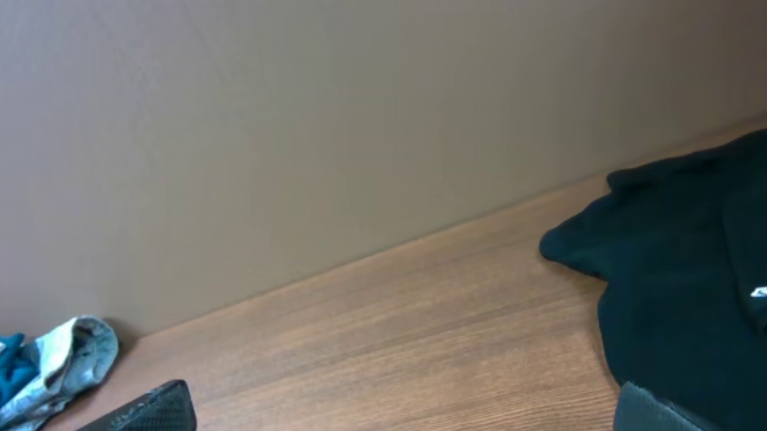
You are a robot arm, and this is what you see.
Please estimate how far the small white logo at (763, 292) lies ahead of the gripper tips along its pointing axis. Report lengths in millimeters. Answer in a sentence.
The approach depth from the fingertips to the small white logo at (763, 292) is about 197mm.

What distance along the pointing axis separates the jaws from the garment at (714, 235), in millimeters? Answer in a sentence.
The remaining forward travel before the fingers are even with the garment at (714, 235) is 286mm.

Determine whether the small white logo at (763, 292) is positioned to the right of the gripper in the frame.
Yep

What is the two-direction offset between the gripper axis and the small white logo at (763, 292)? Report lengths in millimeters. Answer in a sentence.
To center the small white logo at (763, 292) on the tool axis, the gripper moves 247mm right and 89mm down.

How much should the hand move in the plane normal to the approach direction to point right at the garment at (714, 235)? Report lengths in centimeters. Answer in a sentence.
To center the garment at (714, 235) on the tool axis, the gripper moves 26.5cm right and 8.4cm down.

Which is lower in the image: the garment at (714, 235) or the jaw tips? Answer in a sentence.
In the image, the jaw tips appear lower than the garment at (714, 235).

